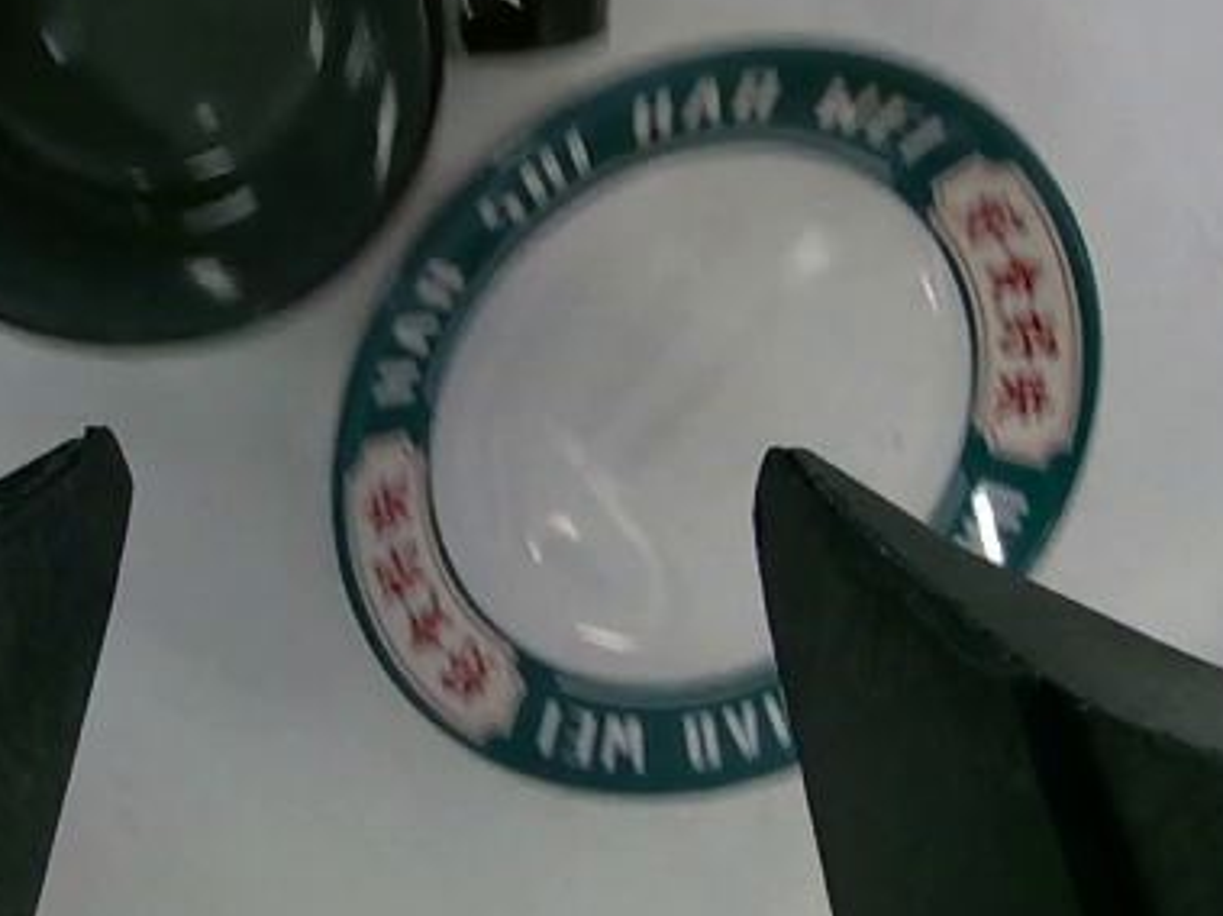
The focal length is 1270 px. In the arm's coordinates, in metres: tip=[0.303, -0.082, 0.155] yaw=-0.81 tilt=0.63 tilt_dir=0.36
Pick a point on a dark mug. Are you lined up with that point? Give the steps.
Dark mug: pixel (140, 20)
Spot straight below the gripper: (293, 205)
Error right in the image ≈ -0.030 m
Error up in the image ≈ 0.041 m
Image right, in the arm's axes = (cos(yaw), sin(yaw)) = (cos(-0.81), sin(-0.81)) = (0.689, -0.724)
Image up, in the arm's axes = (-sin(yaw), cos(yaw)) = (0.724, 0.689)
Move = error right * image right + error up * image up = -0.030 * (0.689, -0.724) + 0.041 * (0.724, 0.689) = (0.009, 0.050) m
Target = tip + move = (0.303, -0.082) + (0.009, 0.050) = (0.312, -0.032) m
Distance to move = sqrt(0.009^2 + 0.050^2) = 0.051 m
Lined up (within 0.02 m)? 0.051 >= 0.02, so no
